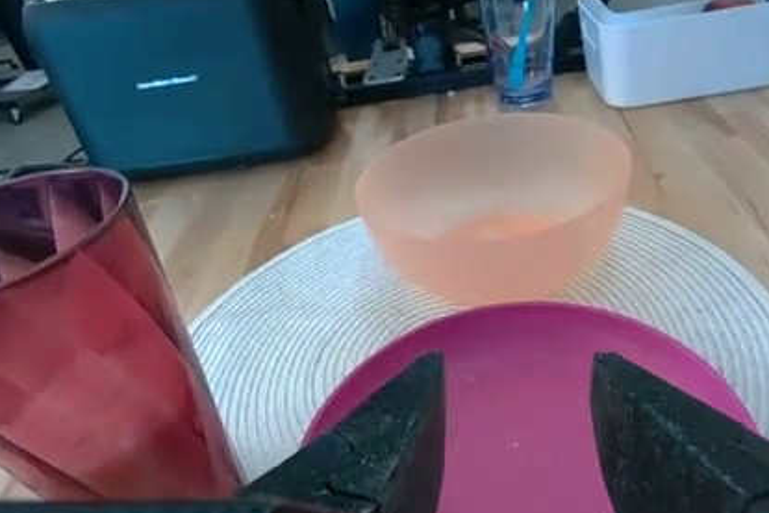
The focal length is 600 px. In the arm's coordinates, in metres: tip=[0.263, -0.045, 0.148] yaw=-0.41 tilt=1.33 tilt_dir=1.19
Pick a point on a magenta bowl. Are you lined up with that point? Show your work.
Magenta bowl: pixel (516, 487)
Where the gripper would land if it went straight down: below the image
Gap right in the image: about -0.006 m
Gap up in the image: about 0.089 m
Image right, in the arm's axes = (cos(yaw), sin(yaw)) = (cos(-0.41), sin(-0.41)) = (0.917, -0.399)
Image up, in the arm's axes = (-sin(yaw), cos(yaw)) = (0.399, 0.917)
Move = gap right * image right + gap up * image up = -0.006 * (0.917, -0.399) + 0.089 * (0.399, 0.917) = (0.030, 0.084) m
Target = tip + move = (0.263, -0.045) + (0.030, 0.084) = (0.293, 0.039) m
Length of the move = sqrt(0.030^2 + 0.084^2) = 0.089 m
Lined up (within 0.02 m)? 0.089 >= 0.02, so no
